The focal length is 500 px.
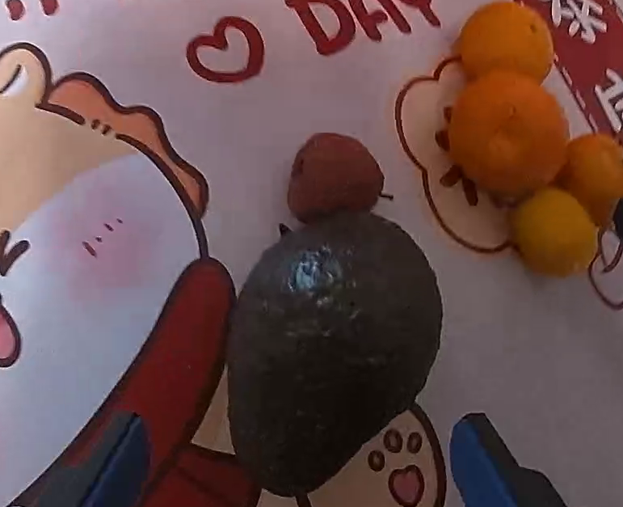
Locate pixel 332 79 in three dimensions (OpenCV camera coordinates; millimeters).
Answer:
(8, -67, 182)

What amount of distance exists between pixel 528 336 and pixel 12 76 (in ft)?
0.739

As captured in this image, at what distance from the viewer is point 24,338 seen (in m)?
0.142

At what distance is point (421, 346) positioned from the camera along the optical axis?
0.408 feet

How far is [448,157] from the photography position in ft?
0.620

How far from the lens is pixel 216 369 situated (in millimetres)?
156

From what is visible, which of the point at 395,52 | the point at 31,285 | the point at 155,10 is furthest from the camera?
the point at 395,52

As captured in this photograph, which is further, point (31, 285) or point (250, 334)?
point (31, 285)

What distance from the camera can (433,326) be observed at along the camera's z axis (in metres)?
0.128

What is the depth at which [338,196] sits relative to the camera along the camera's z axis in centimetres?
15.0

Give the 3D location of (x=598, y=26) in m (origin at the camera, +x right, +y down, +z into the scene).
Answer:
(0.166, -0.135, 0.232)

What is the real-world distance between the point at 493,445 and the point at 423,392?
0.247 feet

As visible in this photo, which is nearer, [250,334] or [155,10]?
[250,334]

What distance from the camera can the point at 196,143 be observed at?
16.6 cm

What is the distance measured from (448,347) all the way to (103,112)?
15.0 cm

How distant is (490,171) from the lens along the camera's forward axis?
0.539 feet

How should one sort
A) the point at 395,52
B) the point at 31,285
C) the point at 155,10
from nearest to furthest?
the point at 31,285, the point at 155,10, the point at 395,52

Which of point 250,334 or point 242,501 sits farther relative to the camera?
point 242,501

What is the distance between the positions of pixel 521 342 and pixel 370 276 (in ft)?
0.326

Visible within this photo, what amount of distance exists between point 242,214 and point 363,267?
0.060m

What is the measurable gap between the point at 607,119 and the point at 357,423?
20.7 cm

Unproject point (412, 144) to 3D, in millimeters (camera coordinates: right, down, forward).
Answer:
(39, -42, 186)

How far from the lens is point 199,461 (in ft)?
0.490
